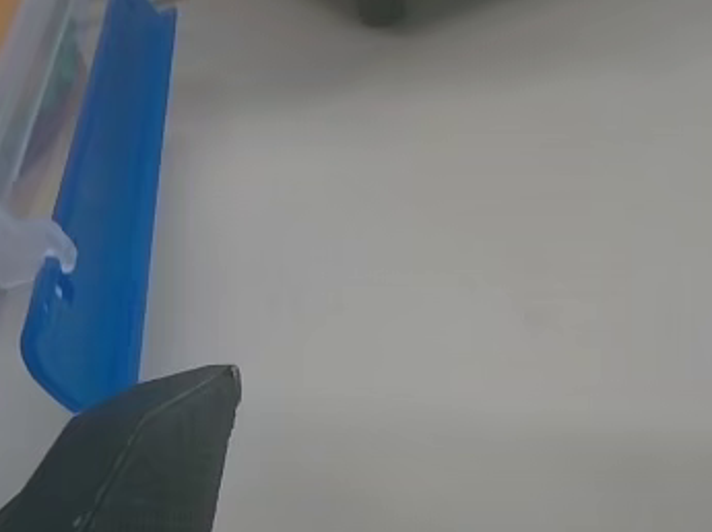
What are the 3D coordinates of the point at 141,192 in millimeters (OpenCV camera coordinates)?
(-47, -16, 188)

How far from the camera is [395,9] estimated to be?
0.282 m

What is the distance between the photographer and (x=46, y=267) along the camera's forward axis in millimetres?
137

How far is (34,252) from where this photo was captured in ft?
0.457

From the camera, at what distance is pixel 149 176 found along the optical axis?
19.7cm

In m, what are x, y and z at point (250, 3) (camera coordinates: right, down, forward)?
(-0.038, -0.097, 0.318)

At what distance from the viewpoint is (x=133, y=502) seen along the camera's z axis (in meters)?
0.071

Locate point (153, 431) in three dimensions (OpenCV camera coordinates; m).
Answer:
(-0.019, 0.016, 0.078)

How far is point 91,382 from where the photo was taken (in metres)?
0.133

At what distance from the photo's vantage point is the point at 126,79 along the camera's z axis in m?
0.206

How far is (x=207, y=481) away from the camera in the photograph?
9.0 centimetres

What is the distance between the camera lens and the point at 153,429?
0.078 metres
